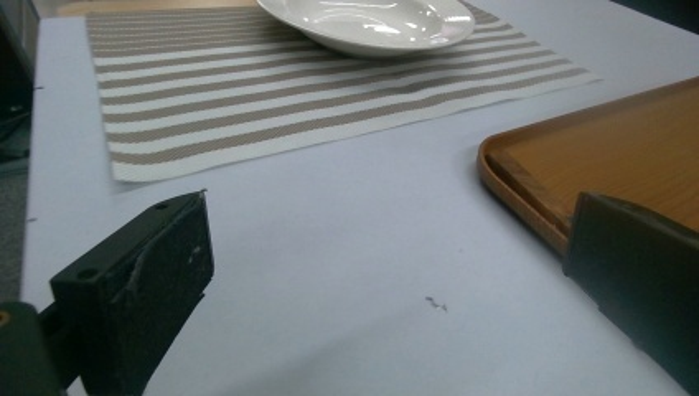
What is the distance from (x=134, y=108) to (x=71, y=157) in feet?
0.170

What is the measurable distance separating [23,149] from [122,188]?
1269mm

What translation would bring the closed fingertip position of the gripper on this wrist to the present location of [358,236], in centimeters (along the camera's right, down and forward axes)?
(-0.5, 1.8, 7.2)

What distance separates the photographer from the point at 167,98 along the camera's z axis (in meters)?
0.244

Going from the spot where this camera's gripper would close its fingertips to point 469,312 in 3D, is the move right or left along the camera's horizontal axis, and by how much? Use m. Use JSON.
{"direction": "right", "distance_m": 0.044}

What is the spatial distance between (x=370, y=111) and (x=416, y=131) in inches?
1.48

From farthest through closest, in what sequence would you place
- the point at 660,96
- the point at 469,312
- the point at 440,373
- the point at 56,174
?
the point at 660,96, the point at 56,174, the point at 469,312, the point at 440,373

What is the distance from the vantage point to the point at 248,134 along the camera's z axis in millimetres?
227

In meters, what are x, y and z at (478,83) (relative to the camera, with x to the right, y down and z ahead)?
(0.118, -0.105, 0.325)

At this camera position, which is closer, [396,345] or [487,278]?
[396,345]

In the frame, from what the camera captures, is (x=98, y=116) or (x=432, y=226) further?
(x=98, y=116)

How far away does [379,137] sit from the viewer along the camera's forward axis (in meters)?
0.246

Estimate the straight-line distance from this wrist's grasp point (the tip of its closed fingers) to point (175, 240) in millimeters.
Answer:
59

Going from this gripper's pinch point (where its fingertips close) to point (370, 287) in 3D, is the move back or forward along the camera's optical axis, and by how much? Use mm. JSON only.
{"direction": "forward", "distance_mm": 52}

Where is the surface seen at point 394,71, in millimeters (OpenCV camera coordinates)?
(40, -112, 317)

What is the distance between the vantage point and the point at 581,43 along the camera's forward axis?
0.445 metres

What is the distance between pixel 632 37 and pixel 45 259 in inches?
26.24

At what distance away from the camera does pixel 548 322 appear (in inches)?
6.41

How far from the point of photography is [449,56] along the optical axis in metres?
0.357

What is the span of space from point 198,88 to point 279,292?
17.6 cm

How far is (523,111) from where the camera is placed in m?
0.301

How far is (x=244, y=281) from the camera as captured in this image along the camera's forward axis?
159 mm

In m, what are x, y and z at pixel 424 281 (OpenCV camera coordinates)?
(0.035, 0.039, 0.170)

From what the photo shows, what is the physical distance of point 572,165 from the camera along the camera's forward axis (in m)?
0.247

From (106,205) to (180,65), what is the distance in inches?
5.74

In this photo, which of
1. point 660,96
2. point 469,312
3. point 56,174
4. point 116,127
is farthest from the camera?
point 660,96

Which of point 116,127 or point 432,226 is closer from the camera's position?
point 432,226
